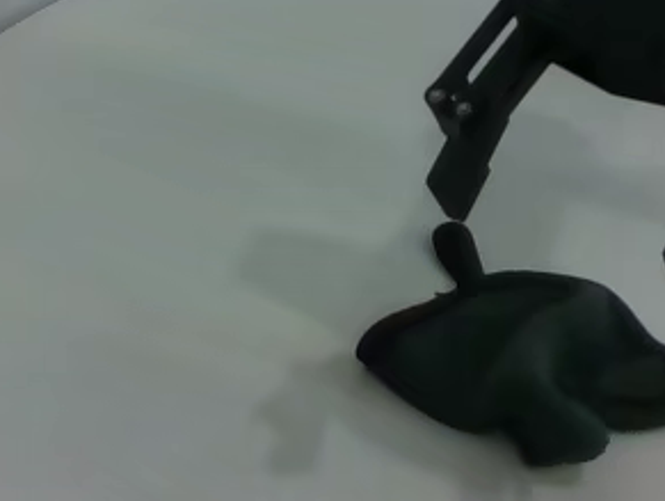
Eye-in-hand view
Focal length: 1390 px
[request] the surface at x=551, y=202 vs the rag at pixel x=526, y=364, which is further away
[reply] The surface at x=551, y=202, it's more distant.
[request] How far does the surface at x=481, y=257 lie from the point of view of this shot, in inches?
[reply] Its depth is about 24.0 in.
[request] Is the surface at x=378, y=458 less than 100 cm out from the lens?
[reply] yep
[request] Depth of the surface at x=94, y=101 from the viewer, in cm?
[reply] Estimated at 68.2 cm.
